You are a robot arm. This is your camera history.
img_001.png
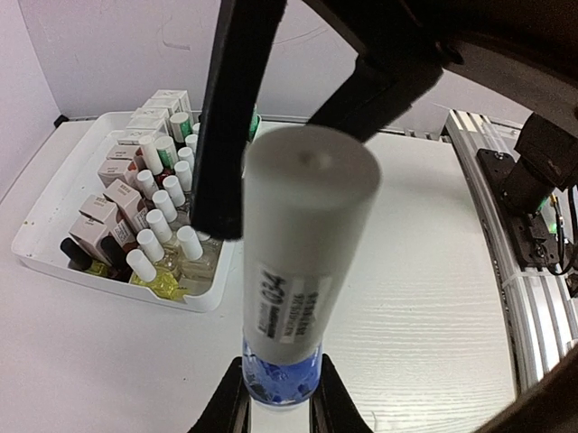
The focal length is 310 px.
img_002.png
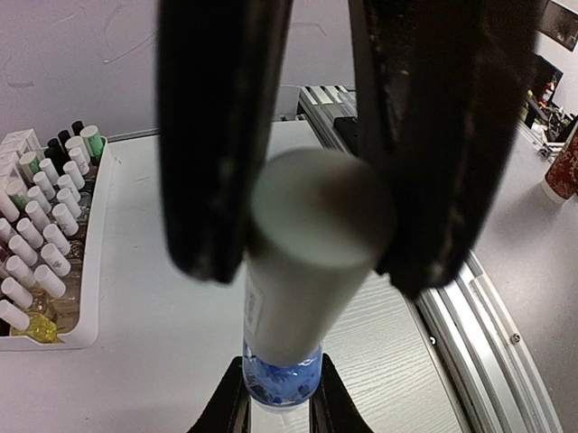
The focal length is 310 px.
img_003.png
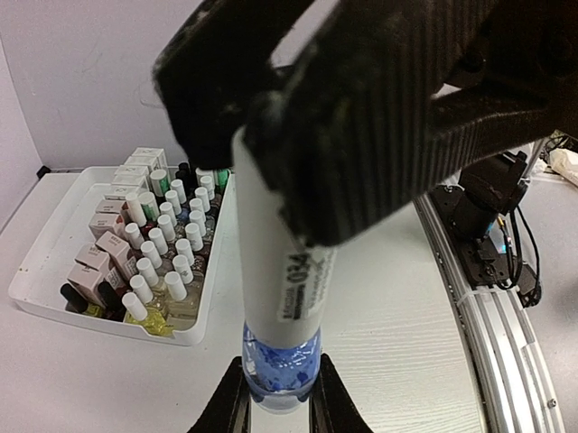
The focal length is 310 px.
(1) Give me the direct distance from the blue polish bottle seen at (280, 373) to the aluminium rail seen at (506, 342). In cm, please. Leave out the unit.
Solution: 36.6
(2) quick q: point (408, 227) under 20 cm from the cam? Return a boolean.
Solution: False
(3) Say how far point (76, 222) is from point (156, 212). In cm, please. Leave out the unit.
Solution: 17.1
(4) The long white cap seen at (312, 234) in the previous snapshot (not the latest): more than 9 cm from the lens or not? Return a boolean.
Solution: False
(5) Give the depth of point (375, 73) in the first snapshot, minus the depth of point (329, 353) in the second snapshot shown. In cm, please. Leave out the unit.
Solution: -17.2
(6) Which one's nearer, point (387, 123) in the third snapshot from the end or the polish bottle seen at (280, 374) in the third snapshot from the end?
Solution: polish bottle seen at (280, 374) in the third snapshot from the end
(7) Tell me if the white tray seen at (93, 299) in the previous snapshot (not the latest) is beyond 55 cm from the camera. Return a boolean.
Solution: False
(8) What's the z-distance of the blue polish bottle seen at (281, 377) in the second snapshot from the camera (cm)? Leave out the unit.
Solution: 6.2
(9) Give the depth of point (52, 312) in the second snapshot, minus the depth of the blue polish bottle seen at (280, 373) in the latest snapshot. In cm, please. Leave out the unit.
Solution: 15.4
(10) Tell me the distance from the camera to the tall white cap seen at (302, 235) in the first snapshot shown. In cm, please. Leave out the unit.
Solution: 3.7
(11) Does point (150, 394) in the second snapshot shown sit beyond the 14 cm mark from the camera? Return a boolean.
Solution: True
